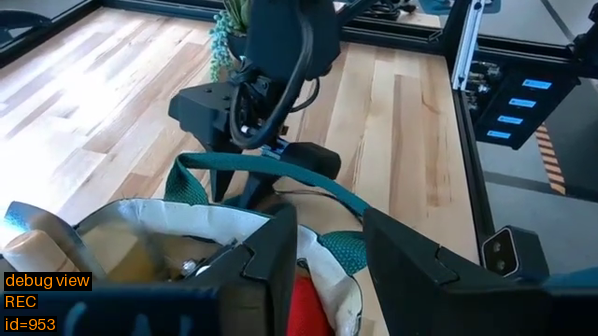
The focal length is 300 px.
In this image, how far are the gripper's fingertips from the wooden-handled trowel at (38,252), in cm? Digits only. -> 13.2
